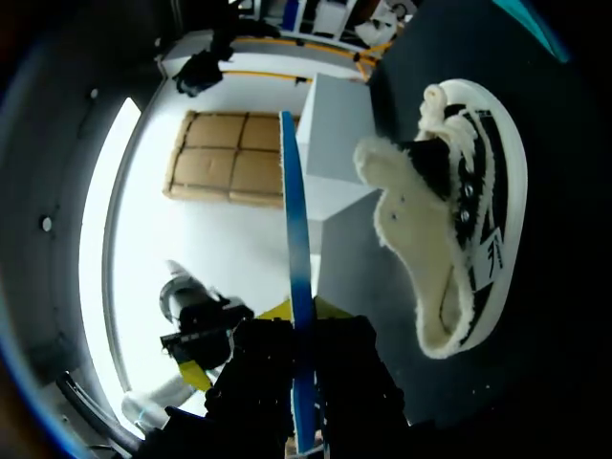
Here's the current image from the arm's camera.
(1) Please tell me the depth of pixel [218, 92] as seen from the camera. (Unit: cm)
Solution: 156.6
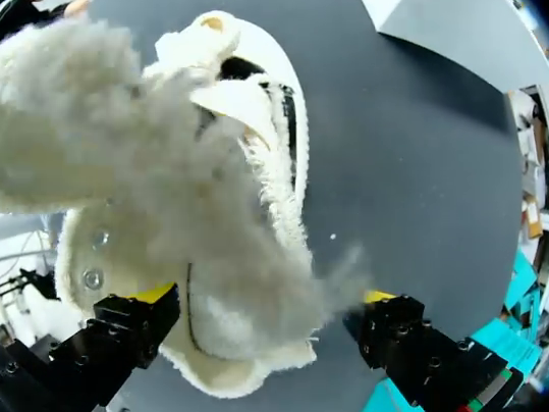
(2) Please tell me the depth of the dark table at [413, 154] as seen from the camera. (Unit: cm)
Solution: 15.3
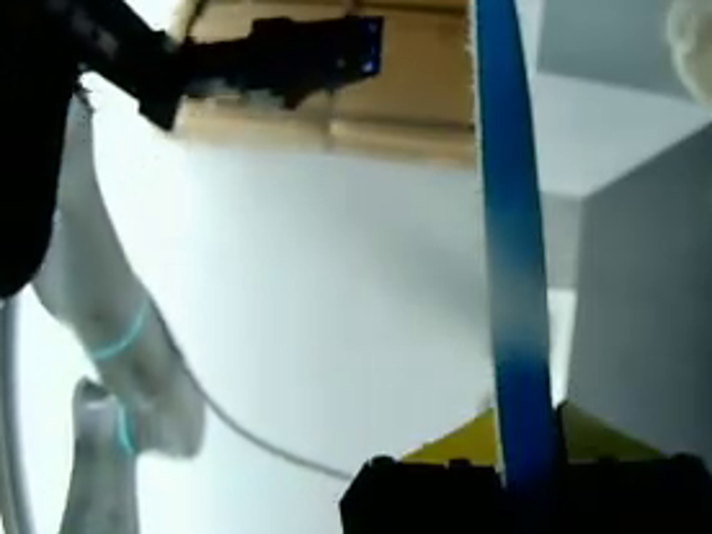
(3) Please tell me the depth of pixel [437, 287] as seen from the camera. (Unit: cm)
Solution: 153.3
